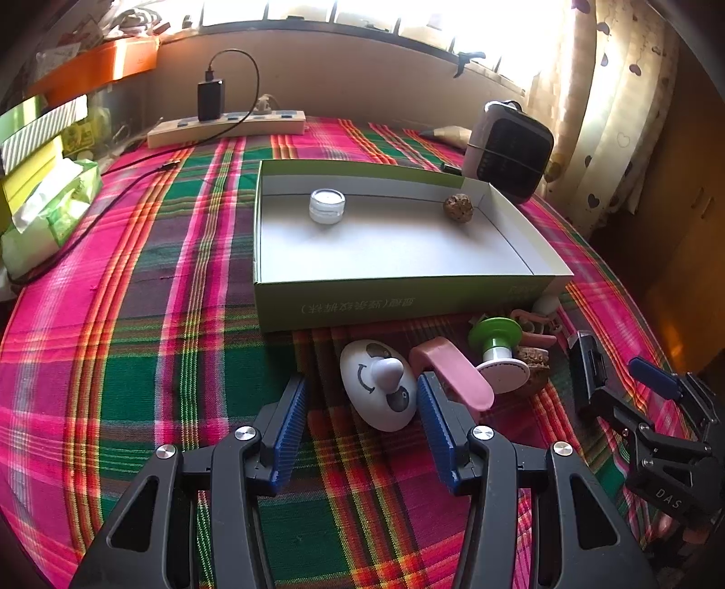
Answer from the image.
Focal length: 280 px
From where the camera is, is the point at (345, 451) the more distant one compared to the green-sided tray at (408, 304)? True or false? False
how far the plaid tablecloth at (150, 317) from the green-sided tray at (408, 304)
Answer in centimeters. ~14.9 centimeters
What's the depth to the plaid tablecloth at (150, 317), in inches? Close to 5.0 inches.
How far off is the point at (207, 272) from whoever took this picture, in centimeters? I'd say 15.6 centimeters.
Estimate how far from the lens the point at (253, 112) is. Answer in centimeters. Close to 33.3 centimeters.
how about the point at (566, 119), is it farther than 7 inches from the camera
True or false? True
